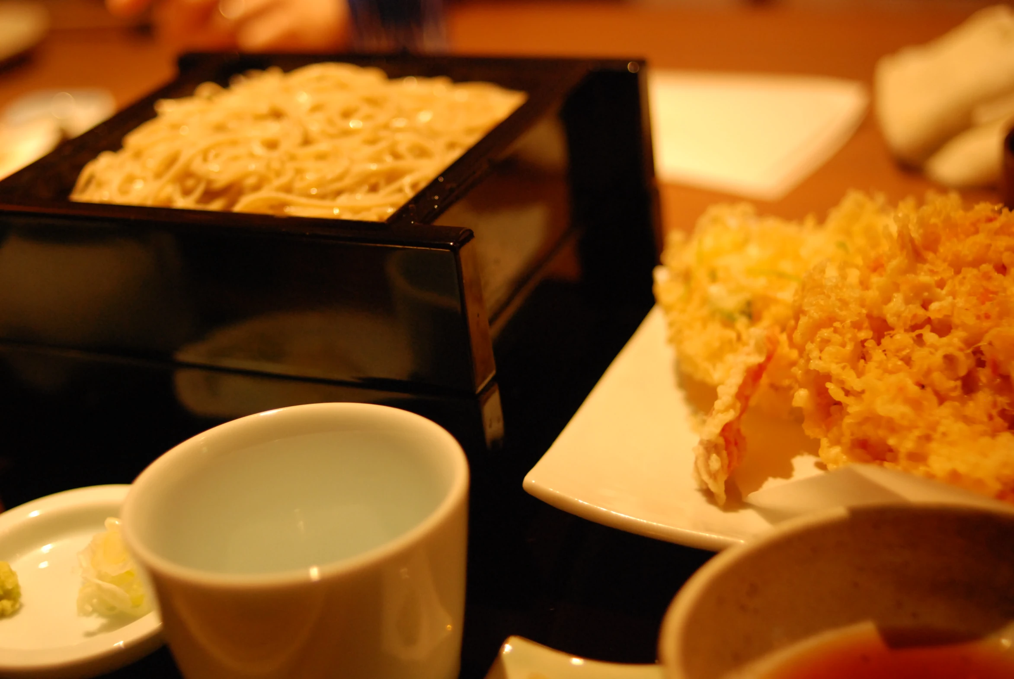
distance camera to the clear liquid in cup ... 35.1 cm
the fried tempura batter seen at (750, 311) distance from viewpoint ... 40.8 cm
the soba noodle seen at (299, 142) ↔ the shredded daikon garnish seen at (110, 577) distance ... 15.3 cm
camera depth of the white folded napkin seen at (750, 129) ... 62.1 cm
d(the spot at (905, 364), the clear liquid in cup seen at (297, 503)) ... 15.8 cm
